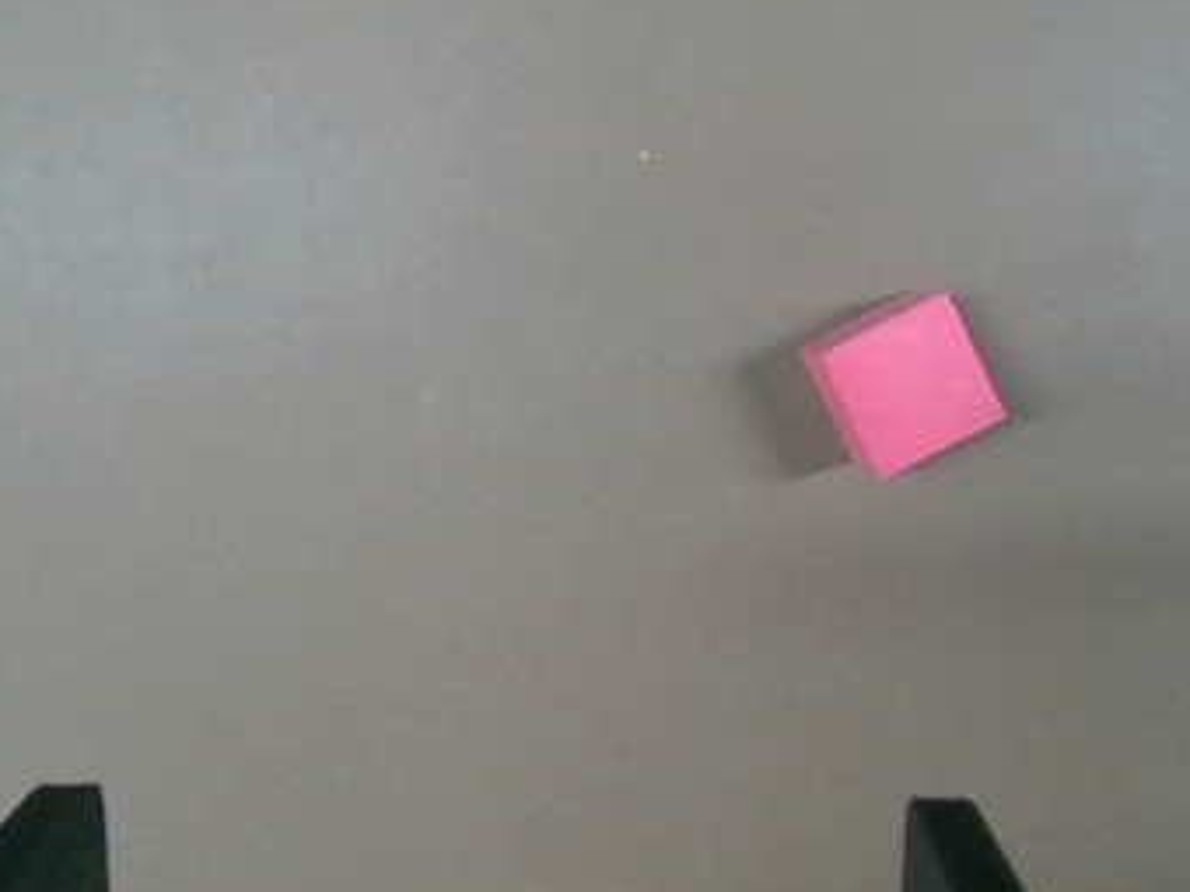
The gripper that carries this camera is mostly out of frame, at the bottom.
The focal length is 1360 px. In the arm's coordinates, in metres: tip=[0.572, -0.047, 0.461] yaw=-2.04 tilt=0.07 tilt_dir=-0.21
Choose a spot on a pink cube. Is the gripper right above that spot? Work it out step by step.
Pink cube: at (904, 383)
Spot straight below the gripper: (591, 479)
Error right in the image ≈ 0.132 m
Error up in the image ≈ 0.045 m
Image right, in the arm's axes = (cos(yaw), sin(yaw)) = (cos(-2.04), sin(-2.04)) = (-0.452, -0.892)
Image up, in the arm's axes = (-sin(yaw), cos(yaw)) = (0.892, -0.452)
Move = error right × image right + error up × image up = 0.132 × (-0.452, -0.892) + 0.045 × (0.892, -0.452) = (-0.020, -0.138) m
Goal = tip + move = (0.572, -0.047) + (-0.020, -0.138) = (0.552, -0.185) m
Length of the move = √((-0.020)² + (-0.138)²) = 0.139 m
Lined up (within 0.02 m)? 0.139 ≥ 0.02, so no
